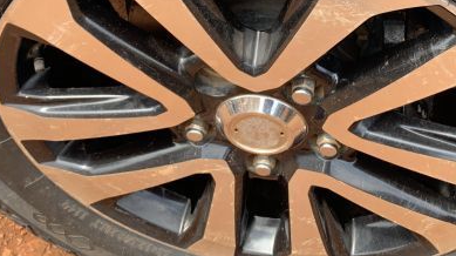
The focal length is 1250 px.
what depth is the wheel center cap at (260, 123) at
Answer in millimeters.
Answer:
Looks like 1145 millimeters.
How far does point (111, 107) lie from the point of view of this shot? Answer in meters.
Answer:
1.168 meters, roughly.
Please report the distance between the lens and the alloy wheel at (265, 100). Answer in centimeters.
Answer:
112.9 centimeters.
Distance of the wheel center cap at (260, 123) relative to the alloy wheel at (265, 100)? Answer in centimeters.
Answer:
They're about 2.8 centimeters apart.
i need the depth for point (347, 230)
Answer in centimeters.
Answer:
That's 127.0 centimeters.
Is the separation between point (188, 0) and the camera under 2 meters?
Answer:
yep
